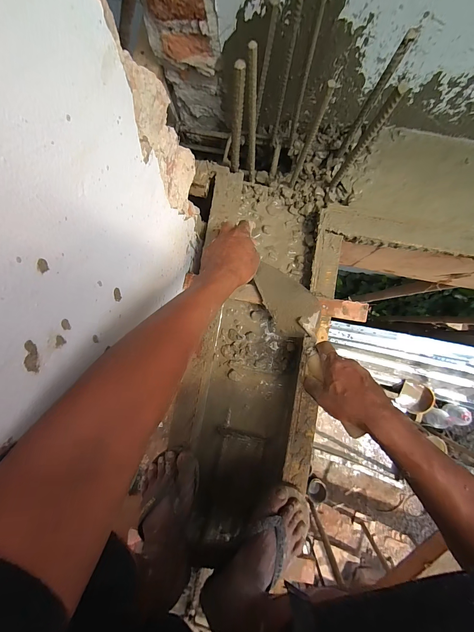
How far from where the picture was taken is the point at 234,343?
0.583 m

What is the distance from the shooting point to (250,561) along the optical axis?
1.489 feet

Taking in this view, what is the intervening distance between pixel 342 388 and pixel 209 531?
1.533ft

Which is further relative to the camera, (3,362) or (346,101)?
(346,101)

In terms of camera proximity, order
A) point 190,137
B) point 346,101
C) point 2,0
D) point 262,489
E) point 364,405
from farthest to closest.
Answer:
point 190,137, point 262,489, point 346,101, point 364,405, point 2,0

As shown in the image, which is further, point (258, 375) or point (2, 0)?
point (258, 375)

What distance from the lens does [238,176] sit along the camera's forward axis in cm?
56.2

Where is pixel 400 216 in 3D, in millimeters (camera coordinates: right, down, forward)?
(318, -193, 553)

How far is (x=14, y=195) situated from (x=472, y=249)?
695 mm

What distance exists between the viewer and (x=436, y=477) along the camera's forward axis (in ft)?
0.936

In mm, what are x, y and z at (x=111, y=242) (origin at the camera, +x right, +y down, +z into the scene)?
(-118, -69, 268)

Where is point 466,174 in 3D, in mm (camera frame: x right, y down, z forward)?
(462, -284, 572)

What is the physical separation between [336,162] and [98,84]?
0.502 meters

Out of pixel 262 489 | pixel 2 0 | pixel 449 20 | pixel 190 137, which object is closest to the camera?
pixel 2 0

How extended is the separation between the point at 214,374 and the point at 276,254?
280 millimetres

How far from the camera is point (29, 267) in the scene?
0.580 ft

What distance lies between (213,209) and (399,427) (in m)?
0.469

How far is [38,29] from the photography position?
0.152 m

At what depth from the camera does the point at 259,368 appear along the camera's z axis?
1.913ft

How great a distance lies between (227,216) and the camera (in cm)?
55.8

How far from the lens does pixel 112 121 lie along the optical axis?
0.759 ft

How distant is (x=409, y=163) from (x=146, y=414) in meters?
0.671

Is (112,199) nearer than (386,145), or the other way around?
(112,199)
